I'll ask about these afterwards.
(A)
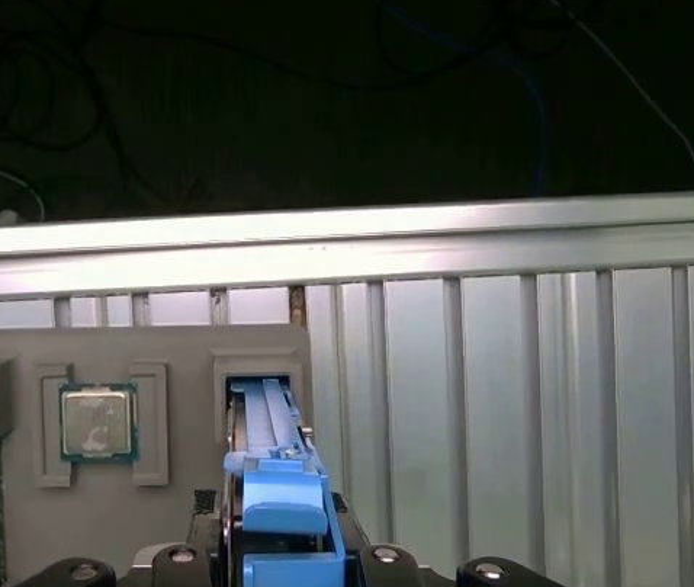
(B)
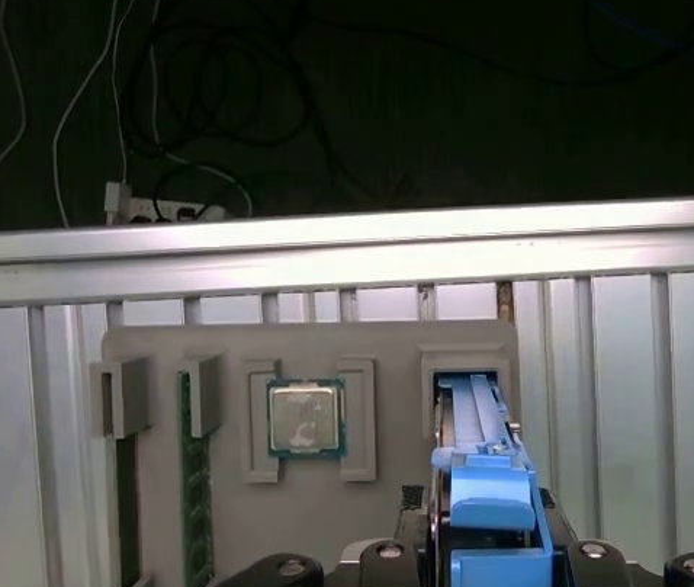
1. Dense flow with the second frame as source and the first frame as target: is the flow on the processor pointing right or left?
left
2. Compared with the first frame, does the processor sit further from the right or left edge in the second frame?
left
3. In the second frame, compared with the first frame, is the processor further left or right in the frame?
right
